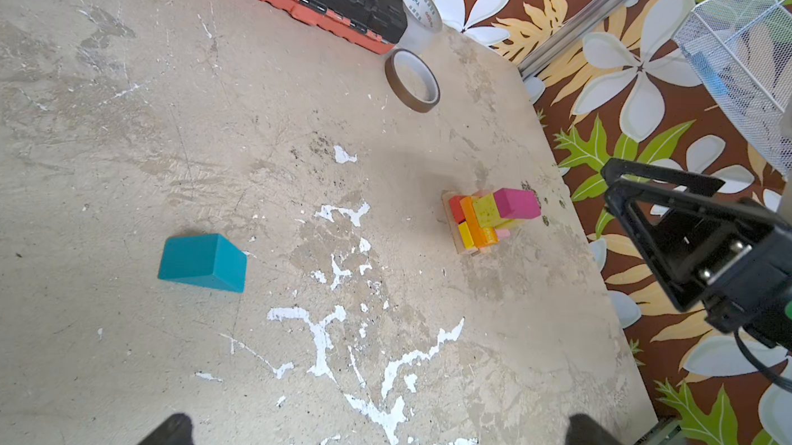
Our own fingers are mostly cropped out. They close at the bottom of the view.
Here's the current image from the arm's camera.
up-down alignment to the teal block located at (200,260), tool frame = 49 mm down.
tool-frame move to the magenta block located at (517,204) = 156 mm to the right; 80 mm down; 317 mm forward.
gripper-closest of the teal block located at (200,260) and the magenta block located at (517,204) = The teal block.
